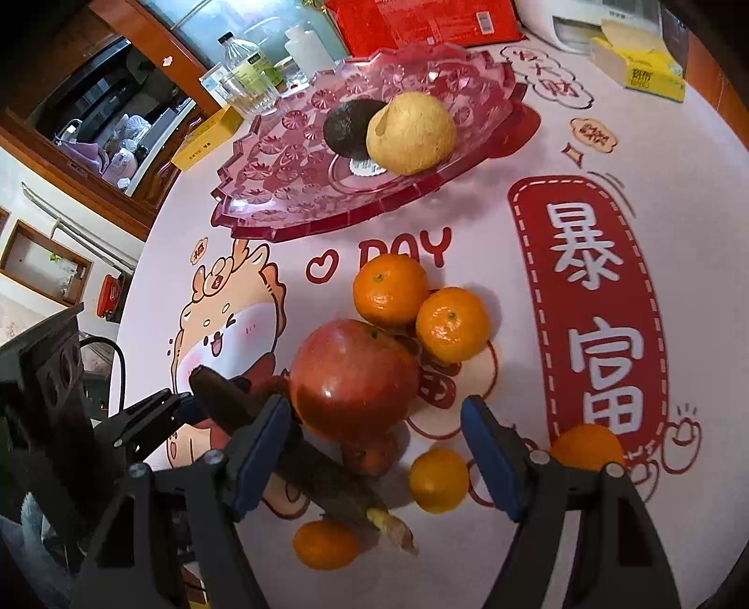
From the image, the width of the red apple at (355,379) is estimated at 6.1 cm.
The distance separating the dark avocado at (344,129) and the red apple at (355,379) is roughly 20.9 cm.
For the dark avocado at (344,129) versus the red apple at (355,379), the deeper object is the dark avocado.
